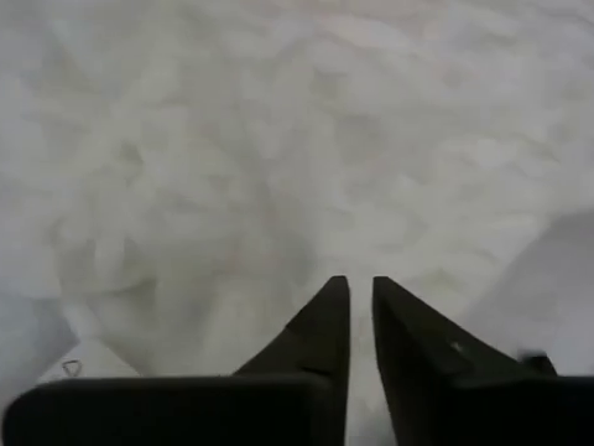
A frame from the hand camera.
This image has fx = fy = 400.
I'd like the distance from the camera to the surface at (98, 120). ~15.1 centimetres
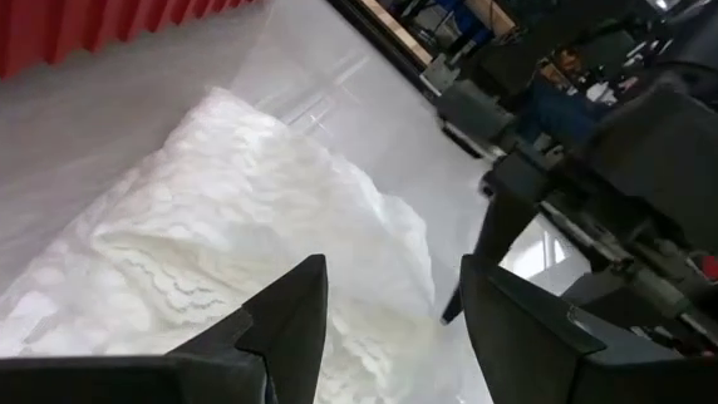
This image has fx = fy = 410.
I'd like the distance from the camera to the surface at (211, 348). ~6.0 centimetres
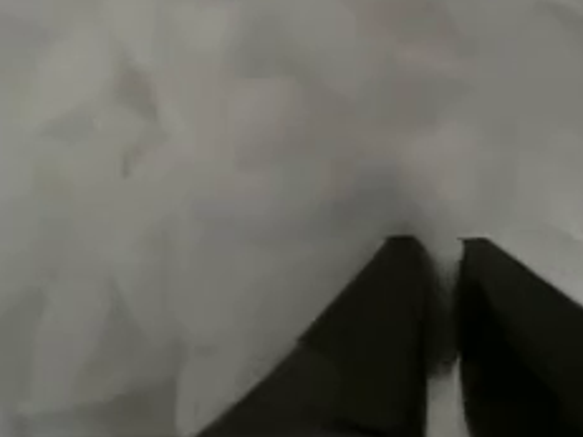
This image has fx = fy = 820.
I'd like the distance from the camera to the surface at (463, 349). ~9.5 centimetres
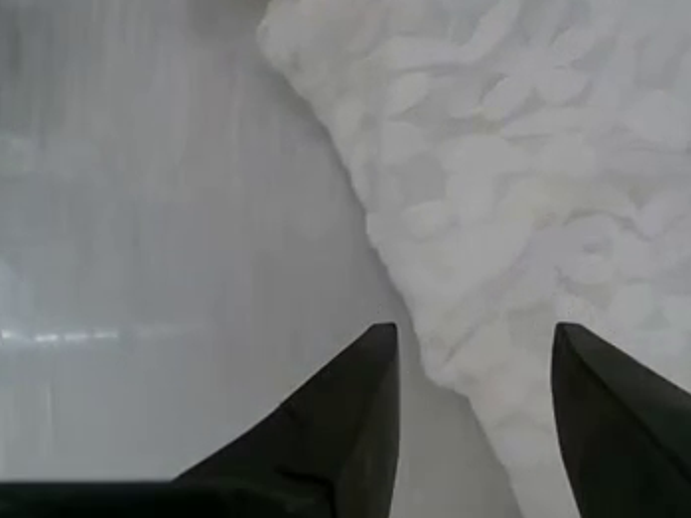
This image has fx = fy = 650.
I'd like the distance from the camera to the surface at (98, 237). ~23.4 centimetres
